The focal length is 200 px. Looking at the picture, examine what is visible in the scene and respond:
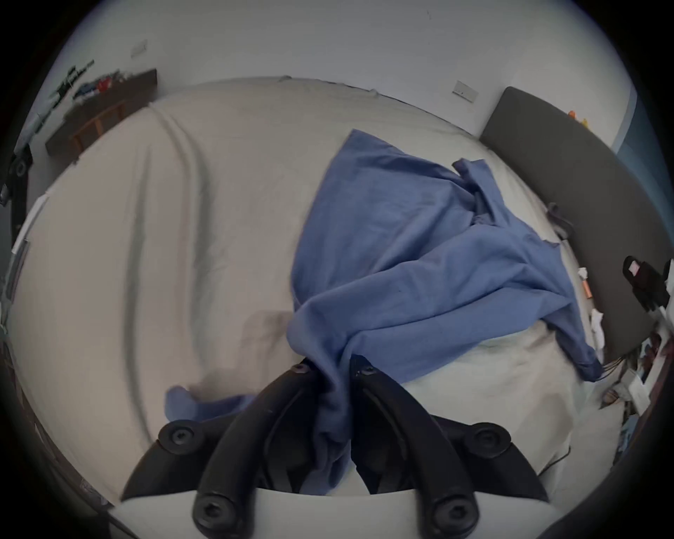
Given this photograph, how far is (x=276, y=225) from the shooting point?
16.6cm

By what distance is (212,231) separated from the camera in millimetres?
149

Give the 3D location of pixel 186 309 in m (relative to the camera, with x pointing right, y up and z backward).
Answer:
(-0.104, -0.027, -0.112)

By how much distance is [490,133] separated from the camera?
33.36 inches

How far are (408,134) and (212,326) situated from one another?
0.555 meters

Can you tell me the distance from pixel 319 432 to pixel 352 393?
1.10 inches

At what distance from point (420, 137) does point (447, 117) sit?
0.932 meters

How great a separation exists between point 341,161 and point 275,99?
0.439 meters

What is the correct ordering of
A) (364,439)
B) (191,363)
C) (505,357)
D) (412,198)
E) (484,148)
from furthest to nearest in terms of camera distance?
(484,148) → (412,198) → (505,357) → (191,363) → (364,439)

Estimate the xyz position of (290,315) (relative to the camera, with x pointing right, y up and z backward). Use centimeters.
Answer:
(-3.1, -3.0, -12.9)

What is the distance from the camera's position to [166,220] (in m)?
0.143

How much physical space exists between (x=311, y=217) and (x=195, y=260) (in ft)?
0.349

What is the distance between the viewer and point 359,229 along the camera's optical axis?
17.4 cm

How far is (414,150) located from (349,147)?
0.585 ft

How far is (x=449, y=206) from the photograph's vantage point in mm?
223

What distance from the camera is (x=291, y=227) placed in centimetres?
16.8

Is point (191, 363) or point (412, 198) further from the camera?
point (412, 198)

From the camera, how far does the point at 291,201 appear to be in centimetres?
18.6

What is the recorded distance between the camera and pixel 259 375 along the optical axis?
10.4 cm

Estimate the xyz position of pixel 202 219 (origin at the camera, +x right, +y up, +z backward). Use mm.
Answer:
(-124, 47, -153)

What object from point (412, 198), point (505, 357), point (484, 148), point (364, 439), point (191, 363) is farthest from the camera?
point (484, 148)

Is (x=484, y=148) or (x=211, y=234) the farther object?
(x=484, y=148)

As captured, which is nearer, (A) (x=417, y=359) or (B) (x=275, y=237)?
(A) (x=417, y=359)
